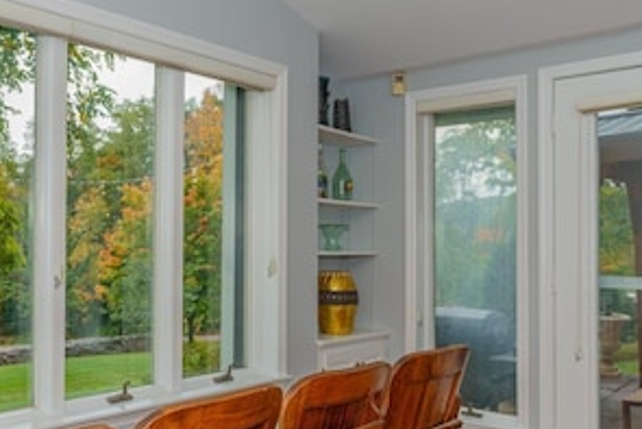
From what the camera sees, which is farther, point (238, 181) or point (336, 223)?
point (336, 223)

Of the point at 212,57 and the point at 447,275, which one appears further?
the point at 447,275

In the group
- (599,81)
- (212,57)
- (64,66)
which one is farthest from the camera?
(599,81)

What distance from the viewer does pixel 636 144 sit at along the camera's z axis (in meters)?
4.00

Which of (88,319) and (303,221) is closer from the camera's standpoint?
(88,319)

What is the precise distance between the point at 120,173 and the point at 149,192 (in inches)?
7.5

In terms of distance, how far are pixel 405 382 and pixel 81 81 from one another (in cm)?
179

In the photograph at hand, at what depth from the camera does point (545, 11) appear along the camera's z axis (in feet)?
12.6

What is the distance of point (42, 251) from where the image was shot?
2599 millimetres

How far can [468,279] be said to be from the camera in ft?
14.6

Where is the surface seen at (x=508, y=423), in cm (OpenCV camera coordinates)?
(105, 122, 427)

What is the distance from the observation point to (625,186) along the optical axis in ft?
13.2

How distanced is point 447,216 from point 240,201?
1480 mm

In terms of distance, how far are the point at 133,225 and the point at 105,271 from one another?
0.26m

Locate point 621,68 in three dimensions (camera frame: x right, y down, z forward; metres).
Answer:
(1.52, -0.75, 4.03)

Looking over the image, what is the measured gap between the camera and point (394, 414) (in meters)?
2.05

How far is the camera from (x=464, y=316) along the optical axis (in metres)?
4.47

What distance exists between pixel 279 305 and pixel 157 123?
116 cm

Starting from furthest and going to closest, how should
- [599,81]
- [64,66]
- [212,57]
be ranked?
[599,81] > [212,57] > [64,66]

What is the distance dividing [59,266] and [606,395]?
2.98m

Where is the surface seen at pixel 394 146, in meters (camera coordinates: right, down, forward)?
(0.44, -0.43, 4.67)

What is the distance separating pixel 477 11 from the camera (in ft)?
12.7

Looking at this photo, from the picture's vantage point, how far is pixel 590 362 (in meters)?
4.06
